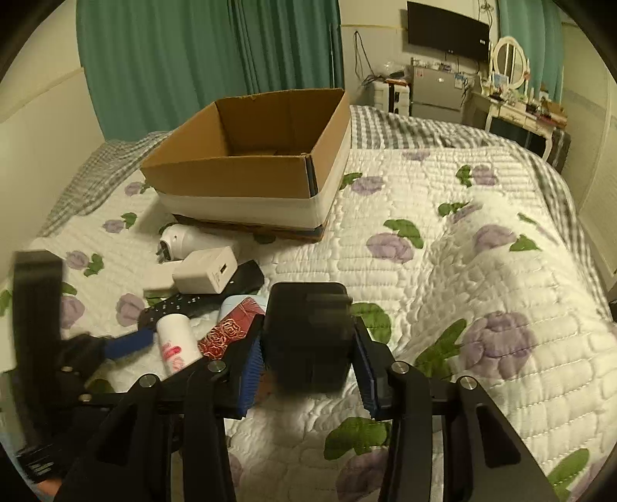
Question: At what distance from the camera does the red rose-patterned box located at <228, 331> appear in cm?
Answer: 17.0cm.

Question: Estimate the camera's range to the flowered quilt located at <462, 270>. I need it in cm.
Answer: 15.9cm.

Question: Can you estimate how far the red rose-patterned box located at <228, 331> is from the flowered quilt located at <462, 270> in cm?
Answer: 18.9cm.

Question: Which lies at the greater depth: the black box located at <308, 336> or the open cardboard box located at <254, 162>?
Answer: The open cardboard box.

